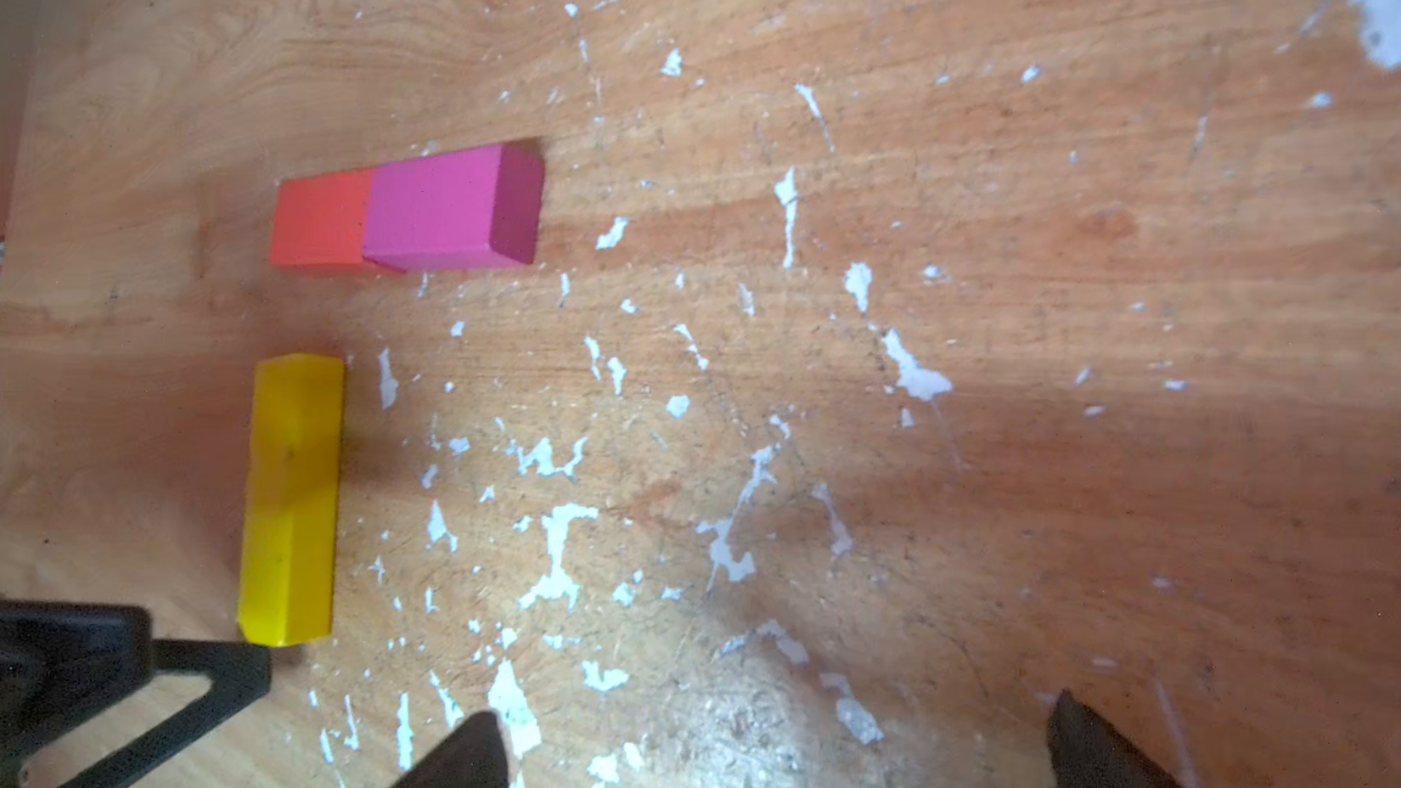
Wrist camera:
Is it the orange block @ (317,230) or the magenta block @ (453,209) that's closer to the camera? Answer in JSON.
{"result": "magenta block"}
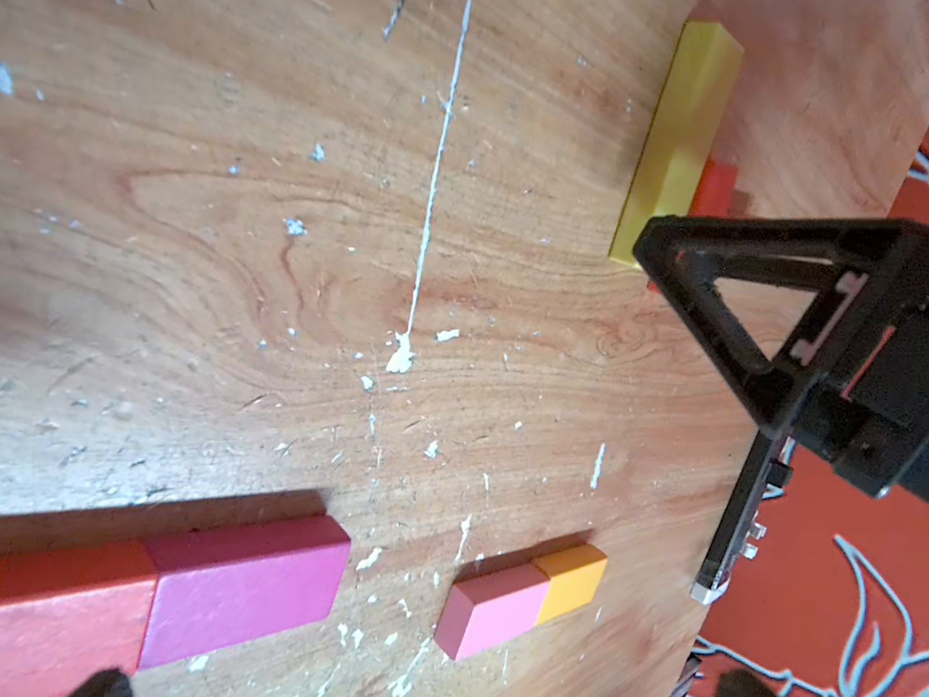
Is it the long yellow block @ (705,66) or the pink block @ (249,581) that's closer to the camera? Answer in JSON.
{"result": "pink block"}
